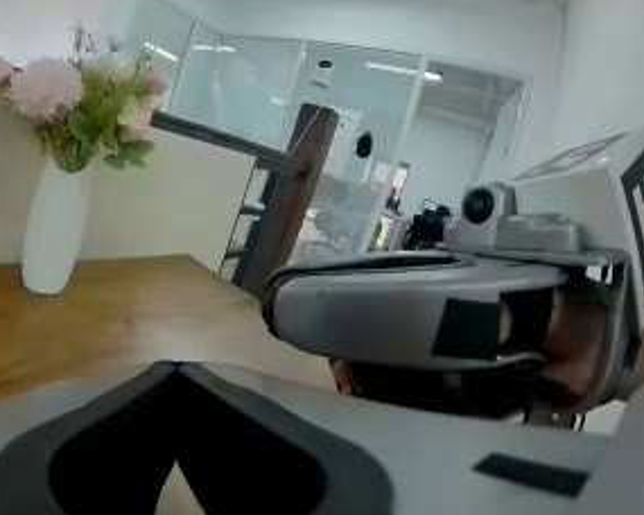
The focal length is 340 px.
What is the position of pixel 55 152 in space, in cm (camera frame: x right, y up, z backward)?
(-29.3, 11.5, -28.9)

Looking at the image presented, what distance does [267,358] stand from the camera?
0.48 meters

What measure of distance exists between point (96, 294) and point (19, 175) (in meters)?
0.21

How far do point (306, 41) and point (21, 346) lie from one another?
384.0 cm

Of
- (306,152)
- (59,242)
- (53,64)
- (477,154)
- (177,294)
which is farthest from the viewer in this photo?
(477,154)

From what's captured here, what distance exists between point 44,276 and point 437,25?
3.72 meters

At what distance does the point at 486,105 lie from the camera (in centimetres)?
389.7

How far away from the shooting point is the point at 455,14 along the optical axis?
285.5 cm

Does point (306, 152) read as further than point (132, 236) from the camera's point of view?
Yes

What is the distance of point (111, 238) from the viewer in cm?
51.8

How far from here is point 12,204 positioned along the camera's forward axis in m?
0.33

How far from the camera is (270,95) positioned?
3.51 metres

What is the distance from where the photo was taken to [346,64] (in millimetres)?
3268

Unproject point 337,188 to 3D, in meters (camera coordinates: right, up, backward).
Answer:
(0.171, 0.669, -3.457)

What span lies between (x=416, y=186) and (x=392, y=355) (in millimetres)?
4388

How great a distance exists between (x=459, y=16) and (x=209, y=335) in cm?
362.4

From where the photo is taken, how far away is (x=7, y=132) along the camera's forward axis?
290 mm

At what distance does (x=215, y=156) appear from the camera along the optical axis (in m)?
0.74

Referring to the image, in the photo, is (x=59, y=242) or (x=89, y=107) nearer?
(x=89, y=107)

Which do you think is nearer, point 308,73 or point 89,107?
point 89,107

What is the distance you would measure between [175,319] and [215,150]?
43.9cm

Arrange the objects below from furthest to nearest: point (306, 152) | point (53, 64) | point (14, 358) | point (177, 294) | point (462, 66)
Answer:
point (462, 66)
point (306, 152)
point (177, 294)
point (14, 358)
point (53, 64)

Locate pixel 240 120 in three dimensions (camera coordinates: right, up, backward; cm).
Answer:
(-84.8, 154.9, -361.8)
